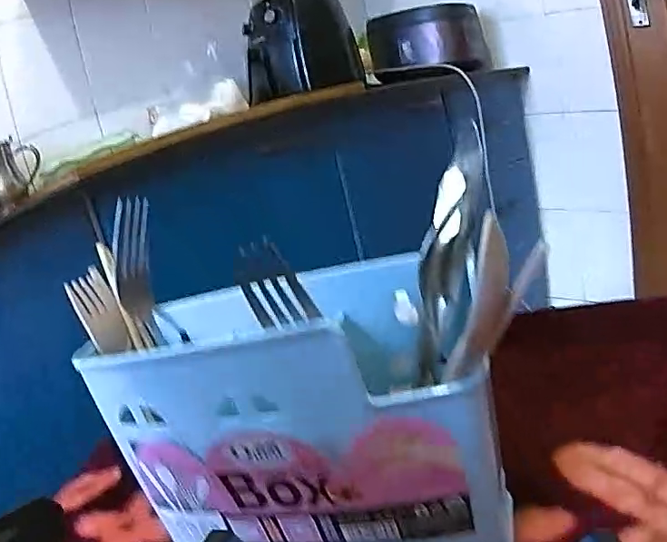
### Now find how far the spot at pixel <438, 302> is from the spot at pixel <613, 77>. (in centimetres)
about 137.8cm

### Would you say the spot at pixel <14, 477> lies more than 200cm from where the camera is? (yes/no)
no

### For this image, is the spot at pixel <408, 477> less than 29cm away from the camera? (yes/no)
yes

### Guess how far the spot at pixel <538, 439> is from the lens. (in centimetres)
about 31.1cm

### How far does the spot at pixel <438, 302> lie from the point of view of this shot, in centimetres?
about 23.5cm

